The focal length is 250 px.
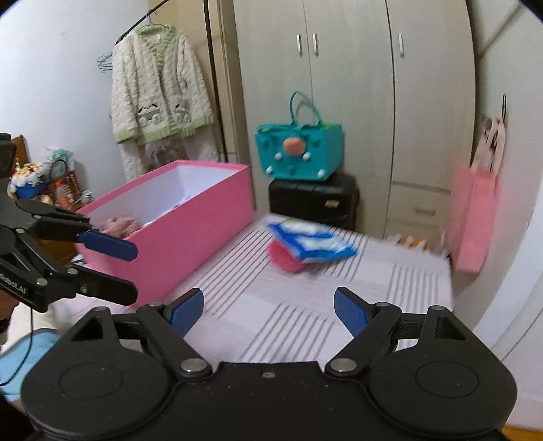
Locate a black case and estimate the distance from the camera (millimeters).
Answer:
(314, 200), 950 millimeters

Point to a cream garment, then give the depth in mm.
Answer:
(160, 92), 1034 mm

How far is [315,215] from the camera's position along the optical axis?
97.7cm

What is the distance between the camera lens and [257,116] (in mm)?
1114

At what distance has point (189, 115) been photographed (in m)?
1.236

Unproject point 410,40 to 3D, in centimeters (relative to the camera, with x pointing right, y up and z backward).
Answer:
(53.9, 73.0, -62.0)

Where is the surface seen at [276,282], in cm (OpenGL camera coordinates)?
(1.3, -6.4, -33.8)

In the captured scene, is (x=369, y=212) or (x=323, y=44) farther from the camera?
(x=369, y=212)

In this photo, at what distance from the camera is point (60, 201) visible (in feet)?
3.461

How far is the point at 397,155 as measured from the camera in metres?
0.902

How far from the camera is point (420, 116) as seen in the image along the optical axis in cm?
76.9

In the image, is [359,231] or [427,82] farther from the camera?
[359,231]

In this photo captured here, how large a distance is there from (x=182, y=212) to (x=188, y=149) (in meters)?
1.218

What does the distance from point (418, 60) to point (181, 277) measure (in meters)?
1.043

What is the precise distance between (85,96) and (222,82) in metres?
0.943

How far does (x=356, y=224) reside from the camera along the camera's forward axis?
3.796 feet

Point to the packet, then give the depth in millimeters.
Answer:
[311,244], 331 millimeters

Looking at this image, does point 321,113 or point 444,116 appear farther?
point 321,113

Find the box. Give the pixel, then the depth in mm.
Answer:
(190,234), 348 mm

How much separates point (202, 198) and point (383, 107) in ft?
2.807

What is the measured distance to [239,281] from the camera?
34.5 cm

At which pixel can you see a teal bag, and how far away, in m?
(300, 153), 0.899 m
